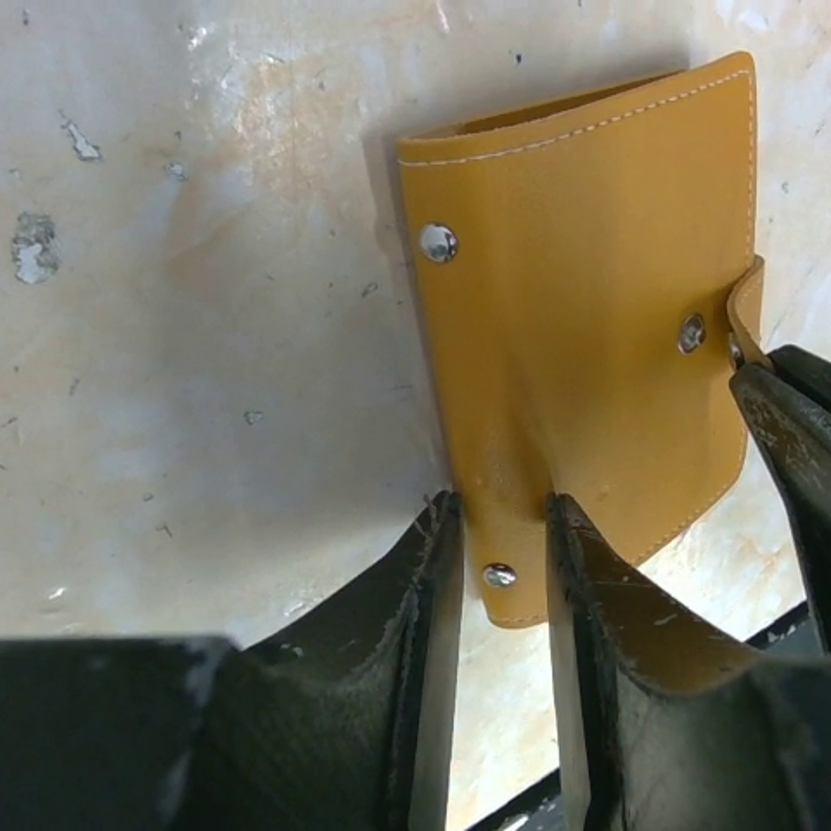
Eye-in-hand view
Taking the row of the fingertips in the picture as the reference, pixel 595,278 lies above it.
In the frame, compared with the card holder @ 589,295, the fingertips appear lower.
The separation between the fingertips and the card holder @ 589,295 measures 1.8in.
